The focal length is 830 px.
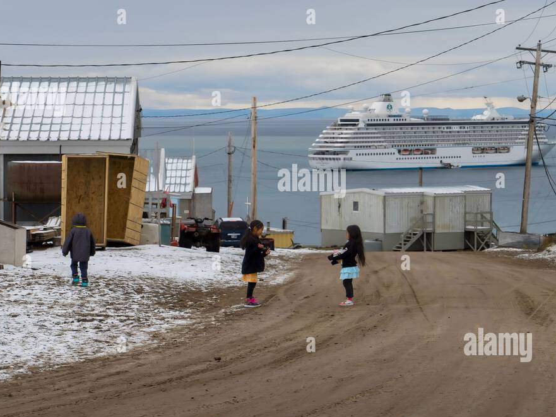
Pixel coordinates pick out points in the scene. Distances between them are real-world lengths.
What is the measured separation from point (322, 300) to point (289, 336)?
3831mm

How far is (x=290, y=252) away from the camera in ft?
98.2

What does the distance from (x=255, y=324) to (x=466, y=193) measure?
4153 cm

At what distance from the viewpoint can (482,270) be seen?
69.7 ft

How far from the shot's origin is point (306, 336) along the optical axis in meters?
11.8

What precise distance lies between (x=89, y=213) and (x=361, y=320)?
10.1 meters

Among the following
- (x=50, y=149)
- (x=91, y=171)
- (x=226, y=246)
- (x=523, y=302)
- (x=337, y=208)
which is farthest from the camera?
(x=337, y=208)

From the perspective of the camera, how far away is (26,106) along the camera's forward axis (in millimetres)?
33225

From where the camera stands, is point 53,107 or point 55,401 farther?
point 53,107

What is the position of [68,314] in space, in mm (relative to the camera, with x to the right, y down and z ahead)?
(-3198, 1621, 12816)

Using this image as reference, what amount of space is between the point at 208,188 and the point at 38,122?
24409 mm

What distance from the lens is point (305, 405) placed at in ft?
25.8

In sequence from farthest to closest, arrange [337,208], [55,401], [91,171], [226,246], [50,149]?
[337,208] > [226,246] > [50,149] > [91,171] > [55,401]

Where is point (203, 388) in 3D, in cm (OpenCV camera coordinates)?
(-77, 188, 867)

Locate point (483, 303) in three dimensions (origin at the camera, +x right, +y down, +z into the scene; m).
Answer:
(3.70, 1.71, 14.79)

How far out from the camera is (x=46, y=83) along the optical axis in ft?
113

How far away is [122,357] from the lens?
10544 mm

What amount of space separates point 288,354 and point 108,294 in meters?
5.33

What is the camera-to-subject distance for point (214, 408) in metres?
7.81

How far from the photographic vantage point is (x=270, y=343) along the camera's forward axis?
1128 cm

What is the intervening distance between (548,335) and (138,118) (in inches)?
1177

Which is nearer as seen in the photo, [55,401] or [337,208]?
[55,401]
